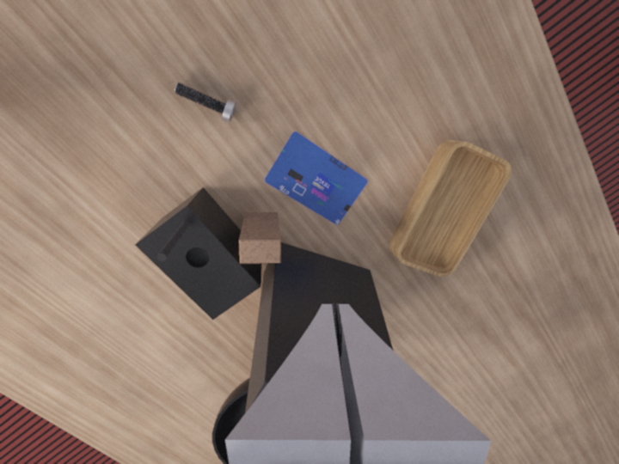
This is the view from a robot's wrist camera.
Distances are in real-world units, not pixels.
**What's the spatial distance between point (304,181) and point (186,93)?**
12.3 centimeters

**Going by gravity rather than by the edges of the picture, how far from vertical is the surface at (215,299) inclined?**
90°

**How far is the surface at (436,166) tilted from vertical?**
1°

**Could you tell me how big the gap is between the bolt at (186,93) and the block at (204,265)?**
6.2 centimeters

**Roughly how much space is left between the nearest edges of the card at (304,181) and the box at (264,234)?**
1.9 centimeters

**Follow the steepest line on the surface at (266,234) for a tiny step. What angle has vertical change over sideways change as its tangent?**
90°

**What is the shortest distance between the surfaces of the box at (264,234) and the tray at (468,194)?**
11.8 centimeters

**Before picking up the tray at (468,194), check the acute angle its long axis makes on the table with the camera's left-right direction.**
68°

